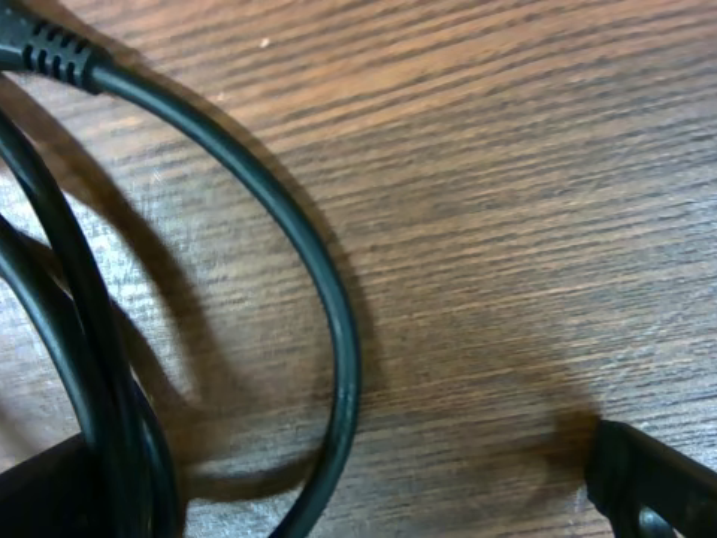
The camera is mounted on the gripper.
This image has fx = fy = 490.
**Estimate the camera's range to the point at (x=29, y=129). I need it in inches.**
around 3.6 inches

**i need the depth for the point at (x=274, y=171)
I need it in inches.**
around 3.6 inches

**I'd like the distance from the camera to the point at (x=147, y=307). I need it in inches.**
around 3.7 inches

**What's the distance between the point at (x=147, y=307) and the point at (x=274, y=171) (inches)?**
around 1.4 inches

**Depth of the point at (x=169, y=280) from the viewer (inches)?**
around 3.7 inches

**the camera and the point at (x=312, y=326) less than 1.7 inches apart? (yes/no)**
no

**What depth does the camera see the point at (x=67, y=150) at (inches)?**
around 3.6 inches

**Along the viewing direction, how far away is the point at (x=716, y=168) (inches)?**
around 3.4 inches

